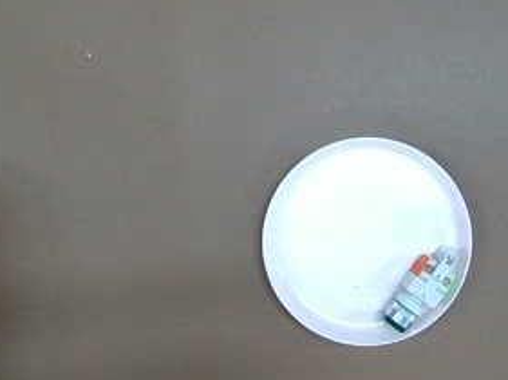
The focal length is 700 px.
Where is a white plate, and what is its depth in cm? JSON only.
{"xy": [367, 205], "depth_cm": 62.7}
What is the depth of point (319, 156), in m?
0.615
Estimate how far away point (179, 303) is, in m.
0.640
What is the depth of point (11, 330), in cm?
64.4
